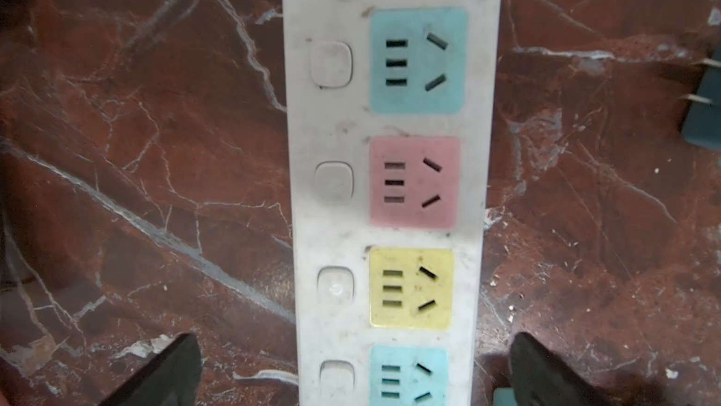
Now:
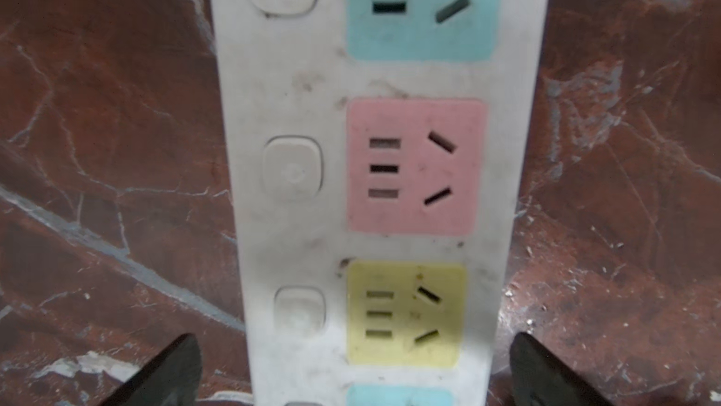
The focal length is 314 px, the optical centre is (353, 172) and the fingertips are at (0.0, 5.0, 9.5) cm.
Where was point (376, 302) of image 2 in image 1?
[390, 278]
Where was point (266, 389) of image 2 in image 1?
[309, 349]
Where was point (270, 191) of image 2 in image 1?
[318, 198]
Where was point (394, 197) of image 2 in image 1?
[401, 202]
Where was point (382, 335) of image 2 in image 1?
[395, 304]
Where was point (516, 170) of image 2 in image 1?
[483, 183]
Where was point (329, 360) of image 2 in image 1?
[356, 324]
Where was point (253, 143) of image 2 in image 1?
[309, 166]
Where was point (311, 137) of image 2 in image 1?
[346, 162]
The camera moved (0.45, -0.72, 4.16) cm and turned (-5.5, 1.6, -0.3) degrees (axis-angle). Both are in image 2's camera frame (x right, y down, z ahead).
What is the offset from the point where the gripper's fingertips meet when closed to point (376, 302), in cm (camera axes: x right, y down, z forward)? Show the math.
In image 1: (390, 278)
Lens distortion: small
Corrected for the turn = (390, 278) rotated by (5.5, -1.6, 0.3) degrees = (380, 245)
Disparity in y = 245 - 302 = -57 px
Pixels from centre = 245 - 172 = 73 px
Depth = (focal length * move down - pixels from centre * move ahead) / disparity = (314 * (-0.72) - 73 * 4.16) / (-57) = (-226.08 - 303.68) / (-57) = -529.76 / (-57) = 9.3 cm
Right of the camera ≈ 0.7 cm
Down from the camera ≈ 3.6 cm
From the fingertips = (right, down, depth) - fingertips = (0.7, 3.6, 9.3) - (0.0, 5.0, 9.5) = (0.7, -1.4, -0.2) cm
Would the fingertips close on that exact spot? maybe
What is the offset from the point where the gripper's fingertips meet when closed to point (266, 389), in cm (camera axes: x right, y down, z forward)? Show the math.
In image 1: (309, 349)
Lens distortion: small
Corrected for the turn = (309, 349) rotated by (5.5, -1.6, 0.3) degrees = (302, 312)
Disparity in y = 312 - 389 = -77 px
Pixels from centre = 312 - 172 = 140 px
Depth = (focal length * move down - pixels from centre * move ahead) / disparity = (314 * (-0.72) - 140 * 4.16) / (-77) = (-226.08 - 582.4) / (-77) = -808.48 / (-77) = 10.5 cm
Right of the camera ≈ -2.9 cm
Down from the camera ≈ 6.8 cm
From the fingertips = (right, down, depth) - fingertips = (-2.9, 6.8, 10.5) - (0.0, 5.0, 9.5) = (-2.9, 1.8, 1.0) cm
Would the fingertips close on that exact spot? no
